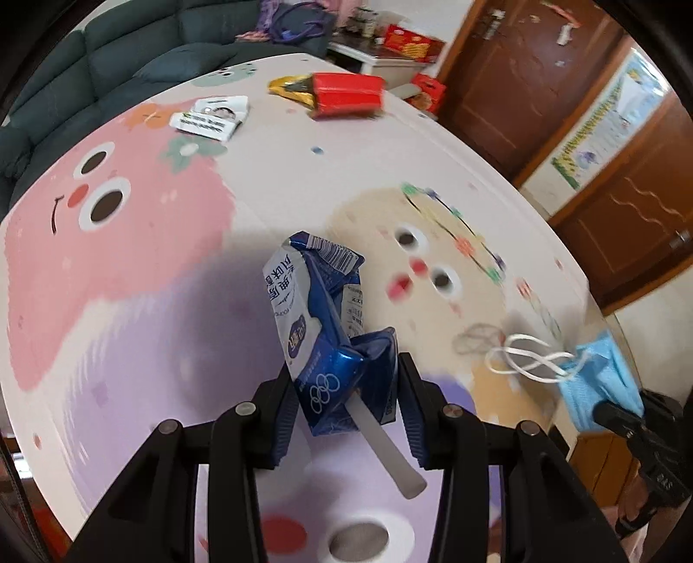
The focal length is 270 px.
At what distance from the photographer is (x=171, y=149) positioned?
204 millimetres

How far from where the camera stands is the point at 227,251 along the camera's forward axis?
174mm

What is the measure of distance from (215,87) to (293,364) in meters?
0.405

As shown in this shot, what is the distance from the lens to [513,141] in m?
1.369

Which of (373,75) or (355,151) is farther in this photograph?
(373,75)

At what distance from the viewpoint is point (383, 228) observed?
209 millimetres

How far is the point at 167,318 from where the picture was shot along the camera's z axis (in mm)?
147

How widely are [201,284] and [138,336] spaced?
59 mm

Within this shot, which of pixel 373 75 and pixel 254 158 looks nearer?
pixel 254 158

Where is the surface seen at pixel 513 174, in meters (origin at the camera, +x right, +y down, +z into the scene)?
(1.218, -0.864, 1.514)

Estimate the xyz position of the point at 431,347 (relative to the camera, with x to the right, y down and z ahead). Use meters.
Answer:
(0.060, 0.038, 0.177)

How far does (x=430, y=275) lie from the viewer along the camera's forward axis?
200 mm

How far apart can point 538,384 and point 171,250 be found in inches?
12.71

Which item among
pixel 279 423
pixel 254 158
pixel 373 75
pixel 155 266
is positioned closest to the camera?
pixel 279 423

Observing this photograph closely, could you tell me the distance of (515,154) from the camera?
1.411 meters

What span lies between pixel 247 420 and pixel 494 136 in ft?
6.920

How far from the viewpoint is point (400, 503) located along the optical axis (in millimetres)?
130
